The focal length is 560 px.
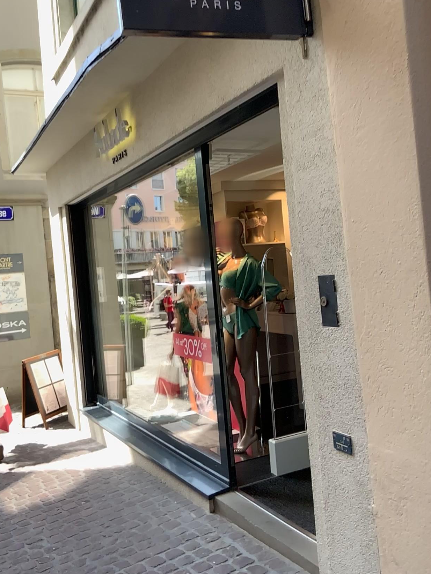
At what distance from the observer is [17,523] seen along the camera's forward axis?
3678 mm

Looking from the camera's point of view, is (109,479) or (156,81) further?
(109,479)

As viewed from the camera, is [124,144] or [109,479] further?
[109,479]

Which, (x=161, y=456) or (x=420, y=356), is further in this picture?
(x=161, y=456)

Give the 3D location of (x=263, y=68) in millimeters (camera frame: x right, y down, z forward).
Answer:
(219, -993, 2523)

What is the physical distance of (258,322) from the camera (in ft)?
13.7

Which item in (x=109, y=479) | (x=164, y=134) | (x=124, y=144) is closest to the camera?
(x=164, y=134)

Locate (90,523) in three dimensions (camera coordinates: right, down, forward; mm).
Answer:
(-781, 1485, 3524)

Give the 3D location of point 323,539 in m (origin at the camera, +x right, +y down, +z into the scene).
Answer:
(0.47, 1.09, 2.44)

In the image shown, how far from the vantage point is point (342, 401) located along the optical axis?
2237 millimetres

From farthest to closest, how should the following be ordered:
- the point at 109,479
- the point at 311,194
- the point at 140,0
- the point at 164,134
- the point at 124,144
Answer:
1. the point at 109,479
2. the point at 124,144
3. the point at 164,134
4. the point at 311,194
5. the point at 140,0

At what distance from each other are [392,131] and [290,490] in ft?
7.78

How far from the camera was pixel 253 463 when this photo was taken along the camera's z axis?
3821 mm

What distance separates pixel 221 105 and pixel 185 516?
95.1 inches

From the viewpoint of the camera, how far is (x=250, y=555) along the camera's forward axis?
2.86 meters

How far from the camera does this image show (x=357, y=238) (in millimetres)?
2030

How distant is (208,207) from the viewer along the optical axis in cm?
366

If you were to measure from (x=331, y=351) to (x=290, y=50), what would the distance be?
4.11 feet

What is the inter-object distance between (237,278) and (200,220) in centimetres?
67

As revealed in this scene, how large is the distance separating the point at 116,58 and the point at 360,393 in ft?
7.55

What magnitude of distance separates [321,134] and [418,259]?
69 centimetres

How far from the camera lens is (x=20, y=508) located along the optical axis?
3937 millimetres

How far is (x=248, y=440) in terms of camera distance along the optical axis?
4194 mm
